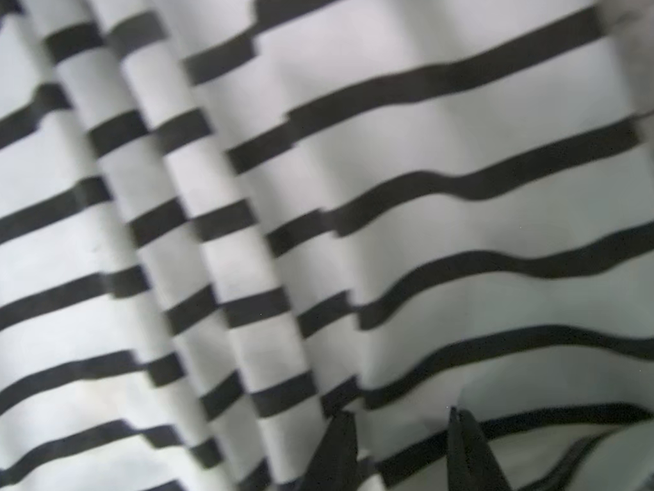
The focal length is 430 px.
I need to move sideways to line up with the striped cloth at 210,165, and the move is 0.04 m to the left.
